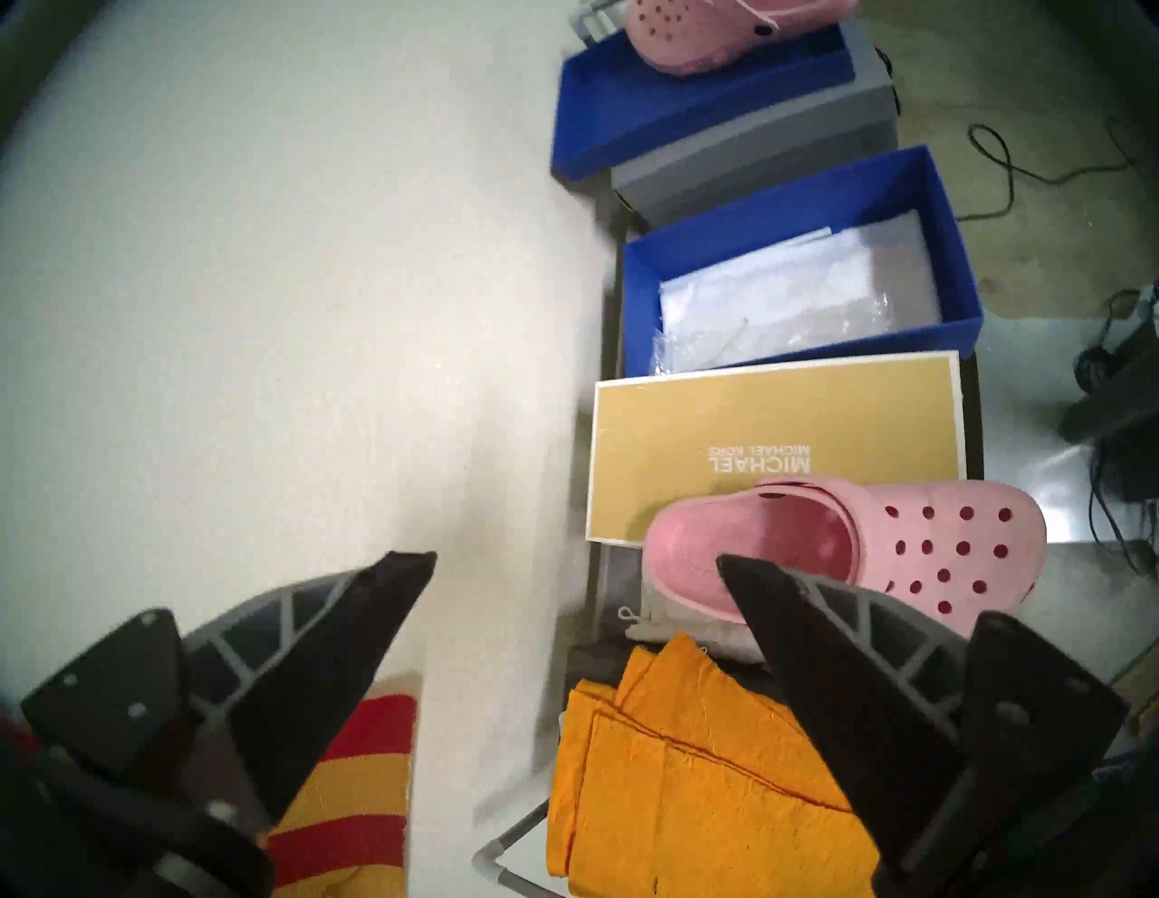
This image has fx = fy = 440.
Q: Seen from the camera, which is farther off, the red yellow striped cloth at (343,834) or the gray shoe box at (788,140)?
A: The gray shoe box
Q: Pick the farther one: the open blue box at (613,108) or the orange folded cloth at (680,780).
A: The open blue box
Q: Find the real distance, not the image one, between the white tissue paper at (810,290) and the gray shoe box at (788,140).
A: 14.1 cm
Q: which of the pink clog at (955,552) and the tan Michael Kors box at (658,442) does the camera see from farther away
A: The tan Michael Kors box
